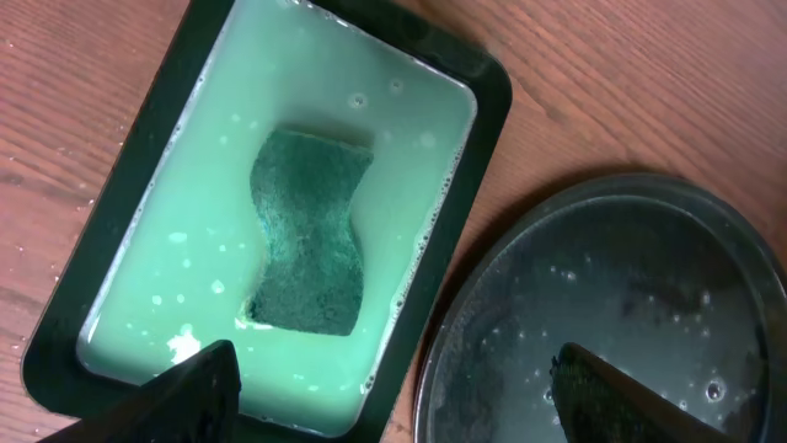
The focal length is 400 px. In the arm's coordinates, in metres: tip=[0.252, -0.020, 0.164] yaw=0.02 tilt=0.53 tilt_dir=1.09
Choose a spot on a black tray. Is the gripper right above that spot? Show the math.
Black tray: pixel (75, 393)
Spot straight below the gripper: (327, 281)
Offset right in the image ≈ -0.132 m
Offset up in the image ≈ -0.057 m
Image right, in the arm's axes = (cos(yaw), sin(yaw)) = (cos(0.02), sin(0.02)) = (1.000, 0.020)
Image up, in the arm's axes = (-sin(yaw), cos(yaw)) = (-0.020, 1.000)
Move = offset right · image right + offset up · image up = -0.132 · (1.000, 0.020) + (-0.057) · (-0.020, 1.000) = (-0.131, -0.060) m
New position = tip + move = (0.252, -0.020) + (-0.131, -0.060) = (0.121, -0.080) m
Length of the move = √((-0.131)² + (-0.060)²) = 0.144 m
Lined up (within 0.02 m)? 0.144 ≥ 0.02, so no
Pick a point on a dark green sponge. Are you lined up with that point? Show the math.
Dark green sponge: pixel (310, 167)
Spot straight below the gripper: (327, 281)
Offset right in the image ≈ -0.011 m
Offset up in the image ≈ 0.065 m
Image right, in the arm's axes = (cos(yaw), sin(yaw)) = (cos(0.02), sin(0.02)) = (1.000, 0.020)
Image up, in the arm's axes = (-sin(yaw), cos(yaw)) = (-0.020, 1.000)
Move = offset right · image right + offset up · image up = -0.011 · (1.000, 0.020) + 0.065 · (-0.020, 1.000) = (-0.012, 0.065) m
New position = tip + move = (0.252, -0.020) + (-0.012, 0.065) = (0.240, 0.045) m
Length of the move = √((-0.012)² + 0.065²) = 0.066 m
Lined up (within 0.02 m)? 0.066 ≥ 0.02, so no
